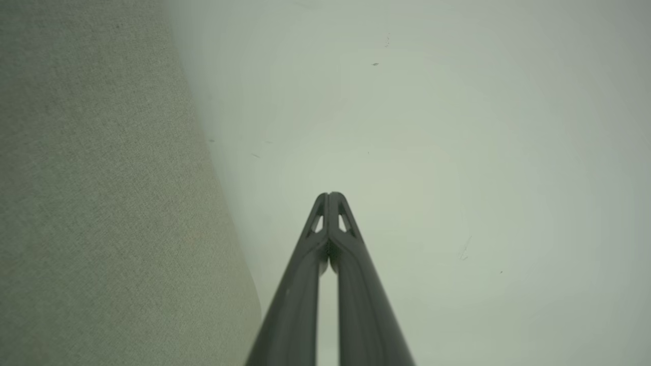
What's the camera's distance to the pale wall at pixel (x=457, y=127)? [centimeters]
Looks like 41.2 centimetres.

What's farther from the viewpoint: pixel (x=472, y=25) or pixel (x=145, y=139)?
Pixel (x=472, y=25) is the more distant one.

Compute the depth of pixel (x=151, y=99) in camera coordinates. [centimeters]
Approximately 29.4 centimetres.

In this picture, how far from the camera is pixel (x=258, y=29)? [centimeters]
About 37.7 centimetres from the camera.

